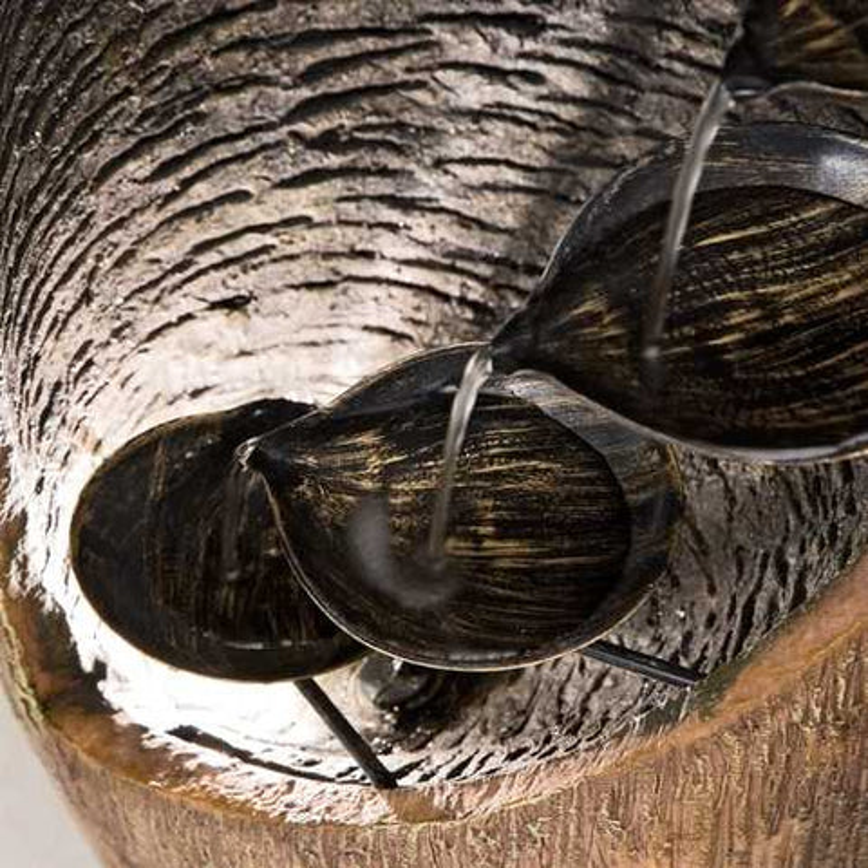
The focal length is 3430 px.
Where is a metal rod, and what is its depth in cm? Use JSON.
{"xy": [642, 664], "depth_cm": 154.9}
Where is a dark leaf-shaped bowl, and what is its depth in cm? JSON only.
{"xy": [505, 528], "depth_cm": 153.2}
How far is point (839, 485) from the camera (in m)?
1.546
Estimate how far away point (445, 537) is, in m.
1.509
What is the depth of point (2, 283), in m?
1.603
